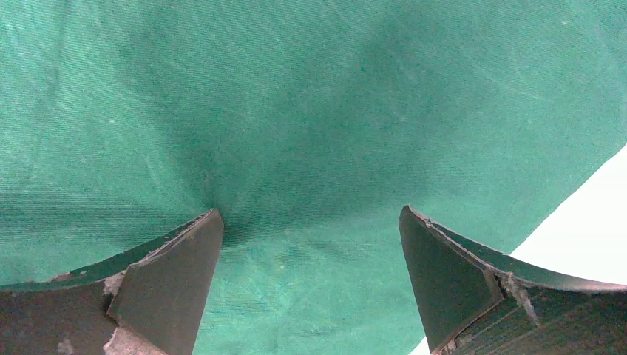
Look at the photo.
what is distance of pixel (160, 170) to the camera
Around 133 mm.
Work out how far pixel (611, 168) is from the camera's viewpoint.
Around 219 mm.
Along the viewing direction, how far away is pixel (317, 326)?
Around 210 mm.
